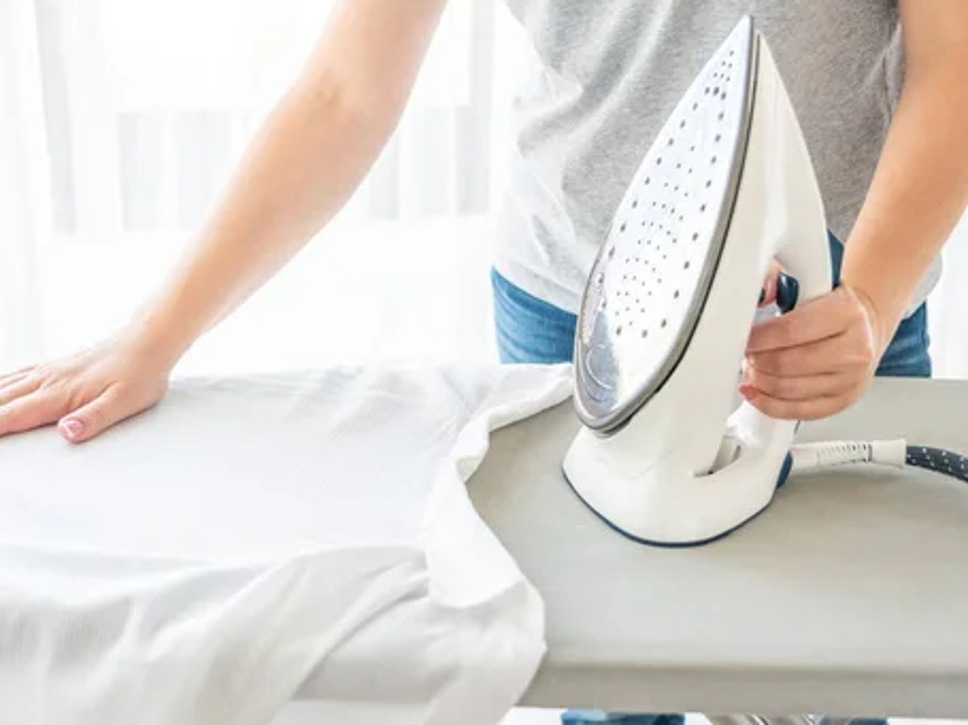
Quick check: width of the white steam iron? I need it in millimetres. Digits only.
128
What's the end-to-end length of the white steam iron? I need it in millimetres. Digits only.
280
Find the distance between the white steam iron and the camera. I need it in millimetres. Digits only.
1053
